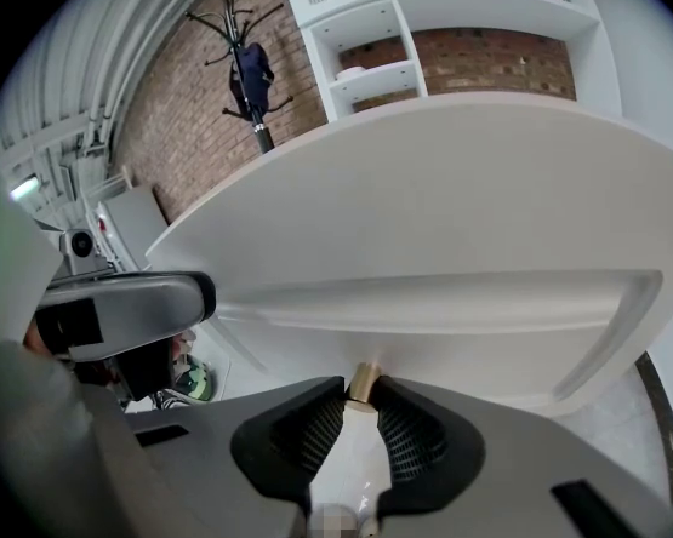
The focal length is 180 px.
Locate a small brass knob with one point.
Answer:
(365, 381)

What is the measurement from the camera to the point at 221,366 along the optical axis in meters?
0.947

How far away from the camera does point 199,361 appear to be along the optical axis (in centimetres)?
90.8

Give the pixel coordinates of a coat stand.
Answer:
(254, 61)

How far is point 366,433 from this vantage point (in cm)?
41.8

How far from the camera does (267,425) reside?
5.3 cm

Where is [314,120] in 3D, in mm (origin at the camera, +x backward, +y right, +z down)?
(-782, -123, -727)

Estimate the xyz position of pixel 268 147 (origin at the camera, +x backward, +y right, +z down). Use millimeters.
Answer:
(-611, -257, -450)

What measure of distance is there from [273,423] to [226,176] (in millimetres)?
1506

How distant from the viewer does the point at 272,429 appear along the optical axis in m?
0.052

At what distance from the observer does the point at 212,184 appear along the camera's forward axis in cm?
123.2

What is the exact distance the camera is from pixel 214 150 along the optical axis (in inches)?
41.88

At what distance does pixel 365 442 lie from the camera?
1.320ft
